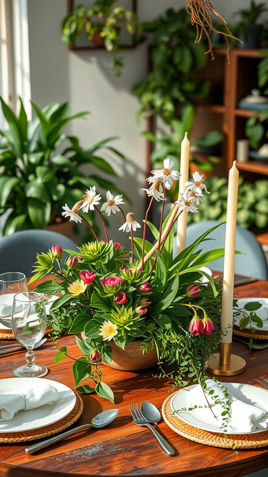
Input: ok so the wine glass at pixel (x=29, y=330) or the cream taper candle at pixel (x=229, y=256), which is the big one
Output: The cream taper candle
Input: the depth at the textured brown pot, in feet?
Output: 5 ft
